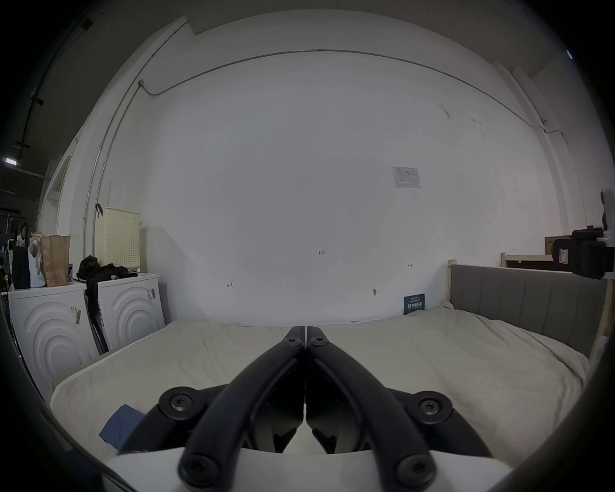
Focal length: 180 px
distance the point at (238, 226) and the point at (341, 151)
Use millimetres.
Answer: 896 mm
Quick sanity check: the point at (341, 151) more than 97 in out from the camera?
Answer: No
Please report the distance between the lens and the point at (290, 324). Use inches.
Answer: 45.1 in
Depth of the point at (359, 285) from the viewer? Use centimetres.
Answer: 114.5 cm
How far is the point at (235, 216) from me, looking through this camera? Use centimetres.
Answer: 119.3 cm
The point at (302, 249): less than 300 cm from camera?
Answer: Yes
